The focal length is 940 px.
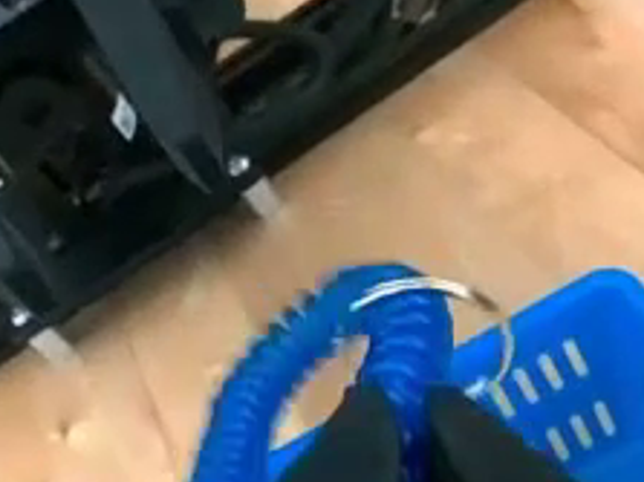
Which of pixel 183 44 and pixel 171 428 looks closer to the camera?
pixel 183 44

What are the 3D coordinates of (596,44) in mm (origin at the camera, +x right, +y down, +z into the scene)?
(107, -76, 366)

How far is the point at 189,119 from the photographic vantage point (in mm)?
172

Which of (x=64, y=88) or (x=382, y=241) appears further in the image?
(x=382, y=241)

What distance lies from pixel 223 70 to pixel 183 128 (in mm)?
267

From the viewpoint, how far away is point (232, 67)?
16.90 inches

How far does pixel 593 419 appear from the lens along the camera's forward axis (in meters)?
0.242

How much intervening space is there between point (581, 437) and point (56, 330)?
0.223m

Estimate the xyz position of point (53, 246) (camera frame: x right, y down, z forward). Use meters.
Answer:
(-0.112, 0.003, 0.390)

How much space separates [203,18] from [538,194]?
6.82 inches

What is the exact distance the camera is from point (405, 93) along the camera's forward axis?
0.398m

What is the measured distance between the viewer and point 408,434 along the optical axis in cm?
9.1

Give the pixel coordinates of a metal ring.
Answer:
[446,290]

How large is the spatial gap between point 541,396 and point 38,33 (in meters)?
0.146

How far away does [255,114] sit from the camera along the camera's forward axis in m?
0.391

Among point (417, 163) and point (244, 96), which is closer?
point (417, 163)

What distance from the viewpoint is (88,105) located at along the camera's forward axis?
20.8cm

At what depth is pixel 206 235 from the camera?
0.395 metres

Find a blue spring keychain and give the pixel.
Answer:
(322, 347)
